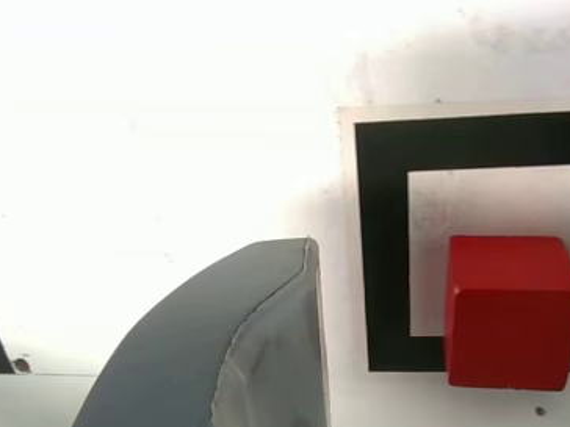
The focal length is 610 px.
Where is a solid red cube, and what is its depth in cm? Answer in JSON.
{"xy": [514, 288], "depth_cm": 18.9}
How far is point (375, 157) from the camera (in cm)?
21.5
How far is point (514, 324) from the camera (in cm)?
19.4
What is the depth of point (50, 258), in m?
0.255
